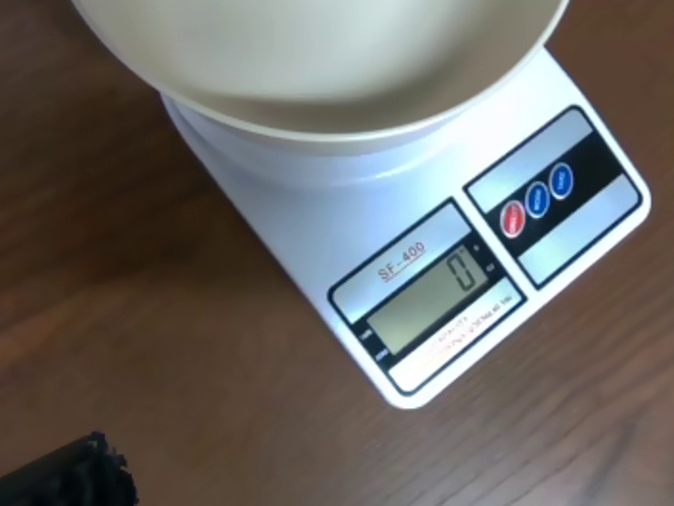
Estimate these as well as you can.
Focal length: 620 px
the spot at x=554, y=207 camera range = 10 inches
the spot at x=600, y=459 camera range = 10 inches
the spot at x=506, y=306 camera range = 10 inches
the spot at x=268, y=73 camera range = 10 inches
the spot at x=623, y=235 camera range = 10 inches
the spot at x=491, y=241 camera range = 10 inches
